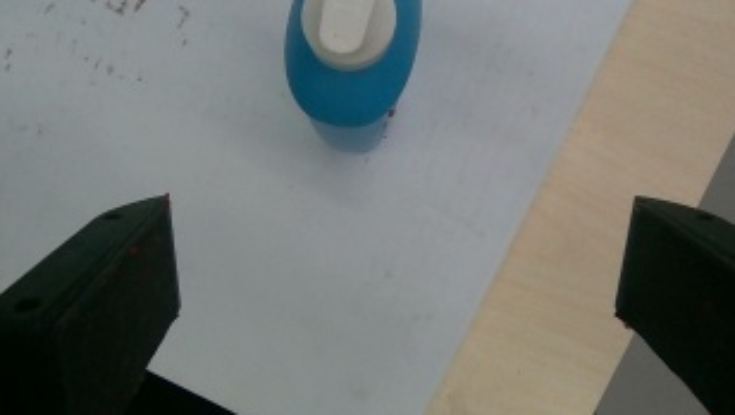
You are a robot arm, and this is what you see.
Query: What's the distance between the bottle seen at (354,39) and the spot at pixel (153,170)? In millimetres, please. Roughly is fine.
Result: 251 millimetres.
Query: What's the z-distance of the bottle seen at (354,39) from the camera? In millimetres, please. Roughly is fine.
Result: 167 millimetres.
Query: How much distance separates the camera from the spot at pixel (643,370)? In millimetres, please. Roughly is fine.
Result: 1086 millimetres.
Query: How far away from the viewer does the spot at pixel (127,63) sit? In millimetres, please. Roughly is fine.
Result: 361 millimetres.
Query: Need depth of the spot at pixel (406,203) from the camera. In millimetres, please. Roughly is fine.
Result: 368 millimetres.
Query: Where along the depth axis is the spot at pixel (624,199), counting from the camera? In millimetres, please. Roughly is fine.
Result: 385 millimetres.
Query: Would you say the spot at pixel (614,27) sits under 800 millimetres away from the camera? True or false?
Result: True.
Query: Tell me how far it is between the spot at pixel (624,199) and the spot at pixel (406,203). In millimetres, please. Roughly is fine.
Result: 160 millimetres.
